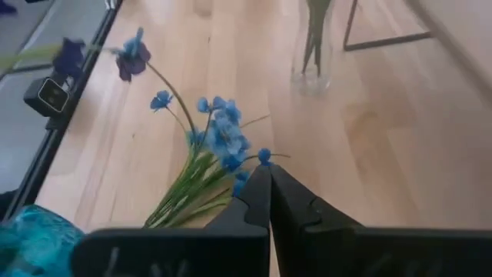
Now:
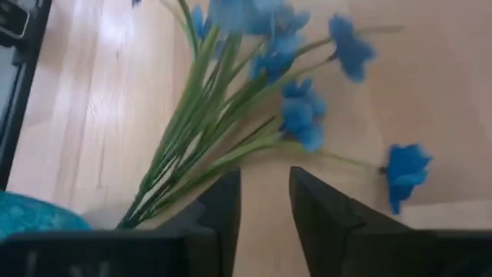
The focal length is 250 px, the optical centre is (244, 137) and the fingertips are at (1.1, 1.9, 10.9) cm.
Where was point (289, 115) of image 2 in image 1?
[236, 188]
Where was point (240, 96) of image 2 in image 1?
[212, 177]
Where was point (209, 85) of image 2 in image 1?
[196, 169]
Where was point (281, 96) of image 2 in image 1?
[235, 178]
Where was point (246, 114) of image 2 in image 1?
[213, 187]
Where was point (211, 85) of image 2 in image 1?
[198, 170]
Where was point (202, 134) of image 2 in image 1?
[188, 196]
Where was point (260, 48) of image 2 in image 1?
[226, 155]
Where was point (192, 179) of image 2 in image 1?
[179, 220]
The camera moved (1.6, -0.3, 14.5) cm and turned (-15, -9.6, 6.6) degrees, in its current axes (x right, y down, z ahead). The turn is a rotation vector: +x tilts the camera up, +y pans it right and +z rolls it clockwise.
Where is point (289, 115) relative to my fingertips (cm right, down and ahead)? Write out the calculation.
Same point in image 1: (236, 188)
Lens distortion: small
Corrected for the turn = (236, 188) rotated by (15, 9.6, -6.6) degrees = (280, 120)
Disparity in x = 280 - 289 = -9 px, too small to triangulate
Depth by eye: about 15.4 cm
Right of the camera = (x - centre x) * depth / focal length = (289 - 244) * 15.4 / 250 = 2.8 cm
Down from the camera = (y - centre y) * depth / focal length = (115 - 137) * 15.4 / 250 = -1.4 cm
From the fingertips = (right, down, depth) - fingertips = (2.8, -1.4, 15.4) - (1.1, 1.9, 10.9) = (1.7, -3.3, 4.5) cm
Between the fingers? no
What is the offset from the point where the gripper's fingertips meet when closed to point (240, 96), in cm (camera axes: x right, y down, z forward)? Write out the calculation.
Same point in image 1: (212, 177)
Lens distortion: small, but the parallax is too slight for a reliable depth
Depth by eye: about 16.4 cm
Right of the camera = (x - centre x) * depth / focal length = (240 - 244) * 16.4 / 250 = -0.3 cm
Down from the camera = (y - centre y) * depth / focal length = (96 - 137) * 16.4 / 250 = -2.7 cm
From the fingertips = (right, down, depth) - fingertips = (-0.3, -2.7, 16.4) - (1.1, 1.9, 10.9) = (-1.4, -4.6, 5.5) cm
Between the fingers? no
